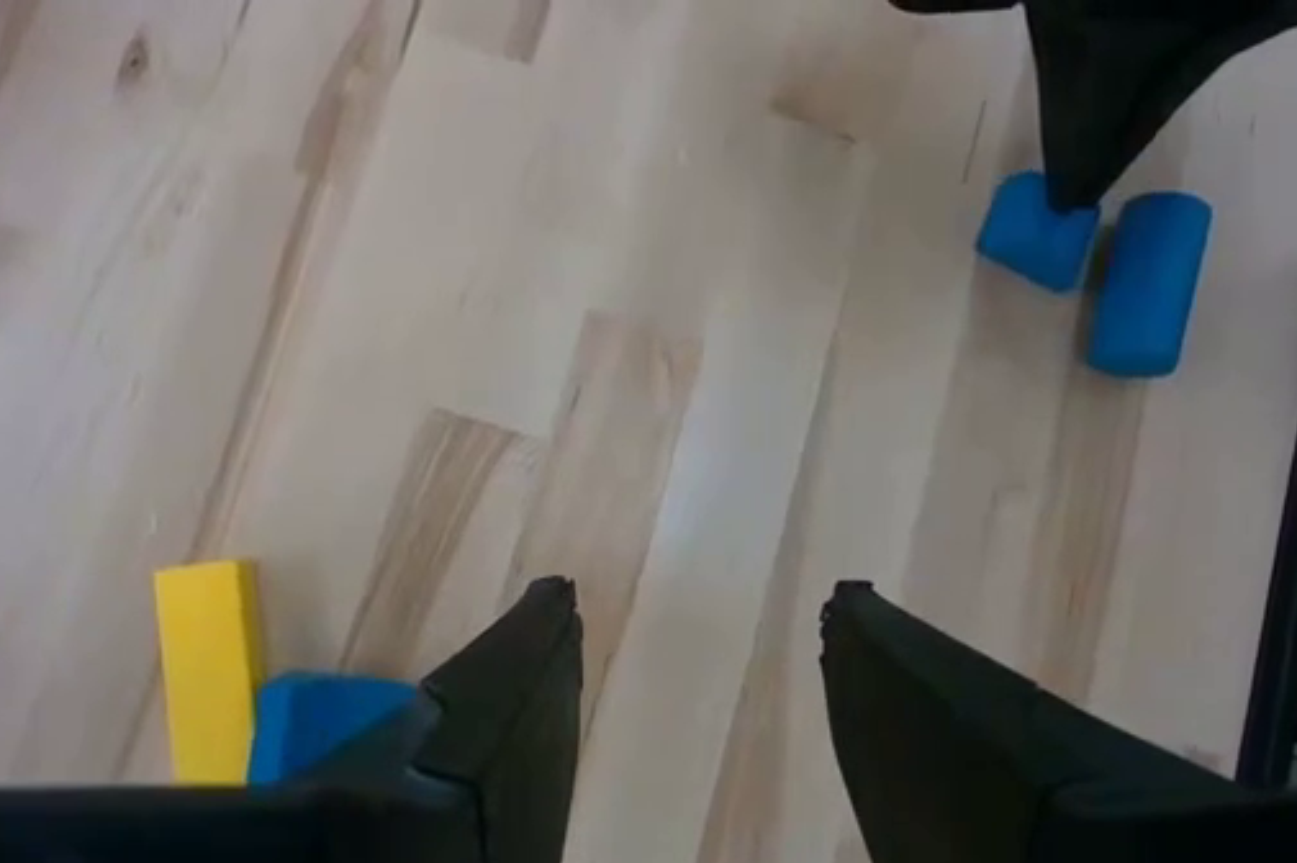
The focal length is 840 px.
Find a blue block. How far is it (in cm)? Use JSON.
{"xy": [1036, 240], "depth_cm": 29.6}
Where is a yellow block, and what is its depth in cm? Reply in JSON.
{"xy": [201, 592], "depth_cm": 25.2}
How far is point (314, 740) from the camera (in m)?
0.246
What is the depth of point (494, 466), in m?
0.282
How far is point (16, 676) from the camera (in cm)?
25.8
